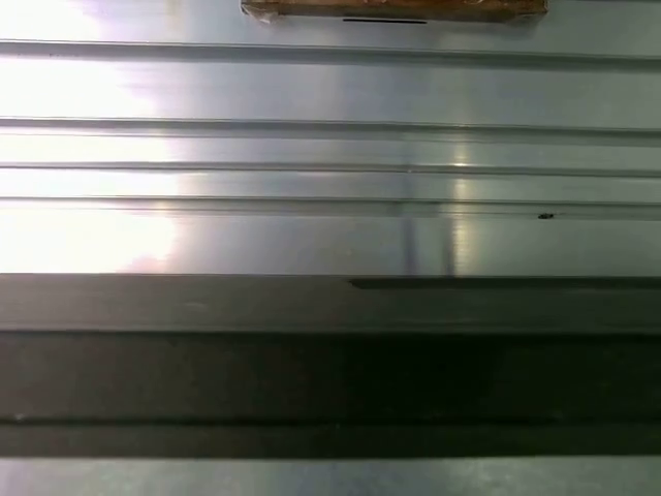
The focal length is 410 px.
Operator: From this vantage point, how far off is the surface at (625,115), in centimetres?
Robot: 22.1 centimetres.
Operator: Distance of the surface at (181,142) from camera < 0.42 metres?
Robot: Yes.
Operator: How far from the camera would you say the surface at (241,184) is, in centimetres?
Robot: 21.8 centimetres.
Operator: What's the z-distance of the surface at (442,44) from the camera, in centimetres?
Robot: 21.4 centimetres.
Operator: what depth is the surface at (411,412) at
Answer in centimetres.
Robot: 9.1 centimetres.
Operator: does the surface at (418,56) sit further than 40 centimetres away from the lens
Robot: No.
